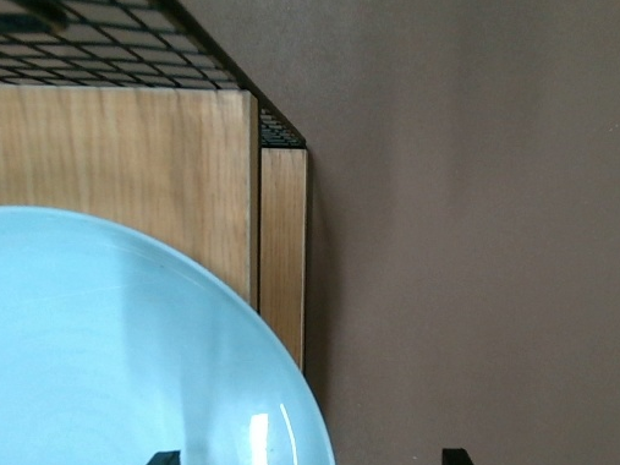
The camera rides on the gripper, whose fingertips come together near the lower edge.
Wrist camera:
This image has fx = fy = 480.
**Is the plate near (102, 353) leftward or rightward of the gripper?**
Left

